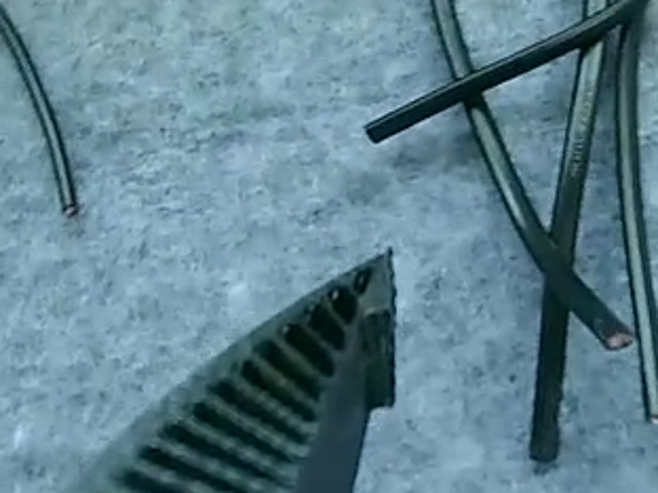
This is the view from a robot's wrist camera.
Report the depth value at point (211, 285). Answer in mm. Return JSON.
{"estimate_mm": 202}

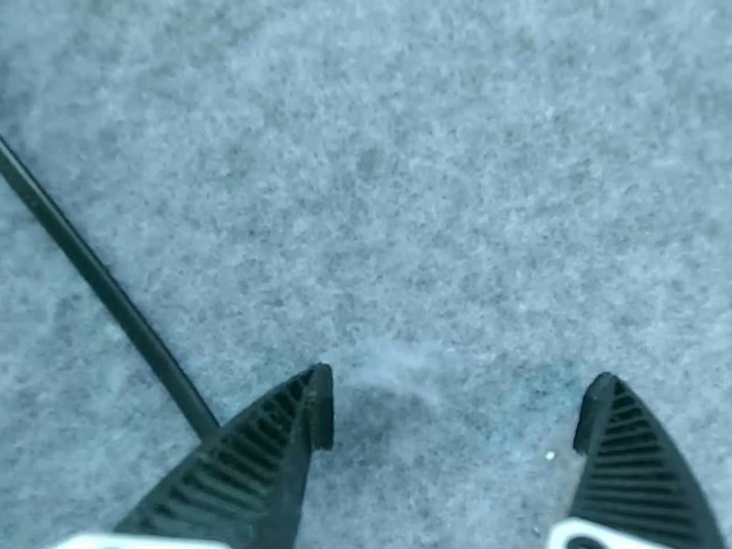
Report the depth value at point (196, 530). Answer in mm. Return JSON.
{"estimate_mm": 75}

